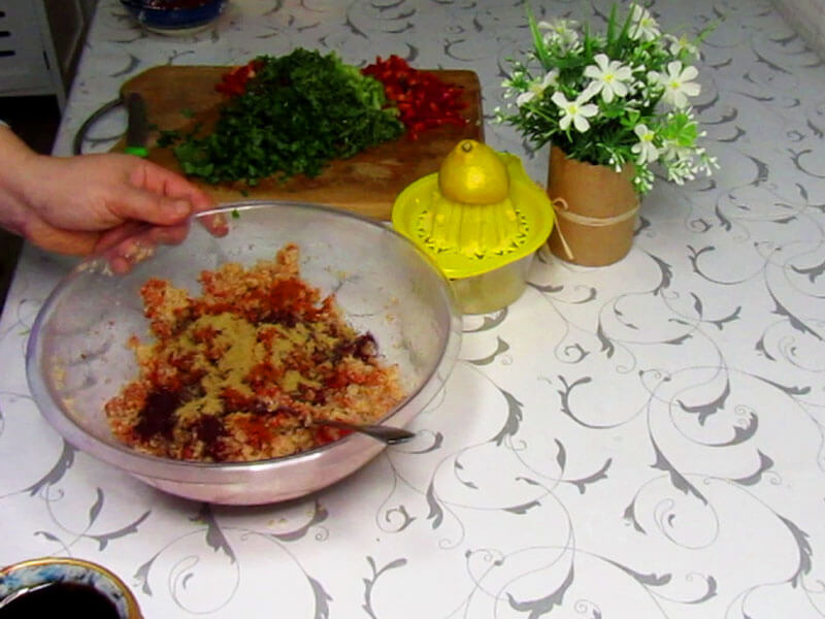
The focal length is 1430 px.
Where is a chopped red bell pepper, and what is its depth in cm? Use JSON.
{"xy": [418, 95], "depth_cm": 121.2}
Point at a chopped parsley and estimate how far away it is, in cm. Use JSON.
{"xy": [290, 121], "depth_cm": 116.5}
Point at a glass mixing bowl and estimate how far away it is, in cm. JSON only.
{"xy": [255, 232], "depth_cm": 102.4}
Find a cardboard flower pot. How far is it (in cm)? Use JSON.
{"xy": [591, 210], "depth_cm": 104.3}
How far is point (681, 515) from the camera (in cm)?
90.0
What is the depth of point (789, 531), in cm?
89.0
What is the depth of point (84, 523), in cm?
89.7
